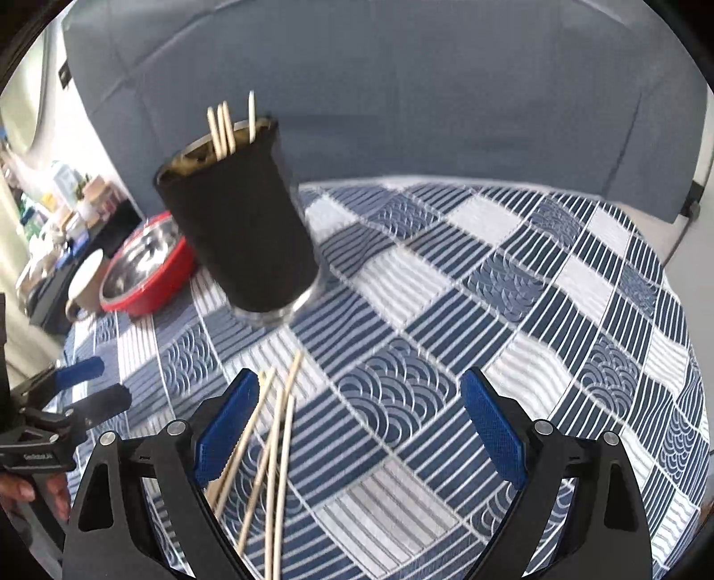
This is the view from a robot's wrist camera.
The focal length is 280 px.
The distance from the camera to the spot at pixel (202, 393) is 0.22 m.
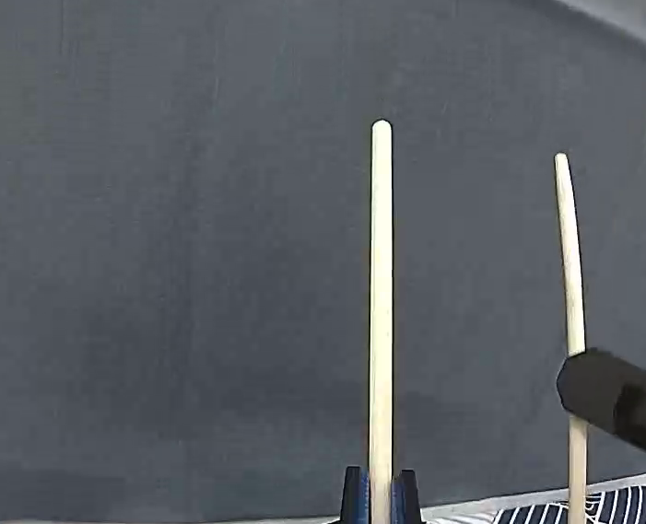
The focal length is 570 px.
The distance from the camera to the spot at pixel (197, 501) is 0.30 m.
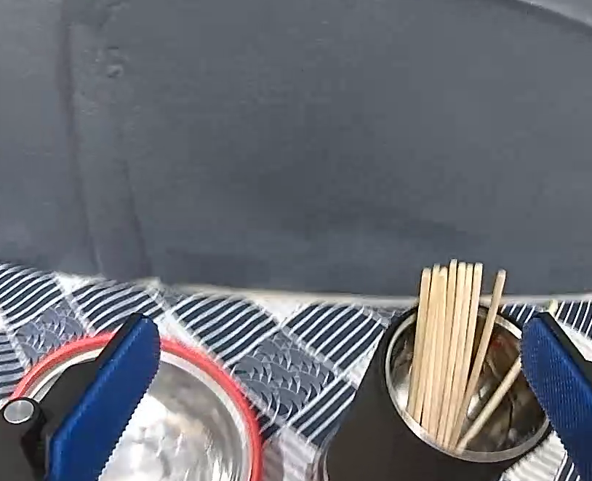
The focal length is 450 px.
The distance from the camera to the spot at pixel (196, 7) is 0.26 m.
